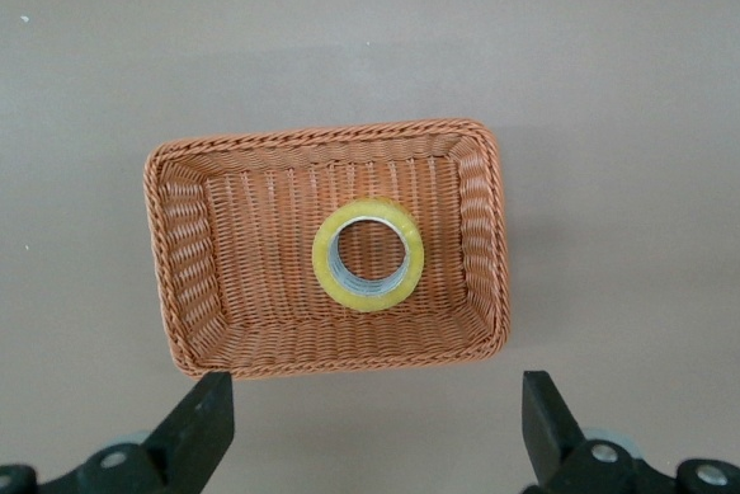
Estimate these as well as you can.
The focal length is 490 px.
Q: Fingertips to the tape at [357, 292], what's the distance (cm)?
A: About 33.2 cm.
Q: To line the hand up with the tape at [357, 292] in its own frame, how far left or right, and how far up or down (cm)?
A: Left: 4.3 cm, down: 6.3 cm.
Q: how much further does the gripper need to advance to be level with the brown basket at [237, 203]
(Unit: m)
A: About 0.366 m.
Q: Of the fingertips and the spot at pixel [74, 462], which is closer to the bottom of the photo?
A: The spot at pixel [74, 462].
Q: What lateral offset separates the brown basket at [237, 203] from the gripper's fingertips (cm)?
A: Left: 17.5 cm.
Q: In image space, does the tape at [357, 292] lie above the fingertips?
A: Yes.
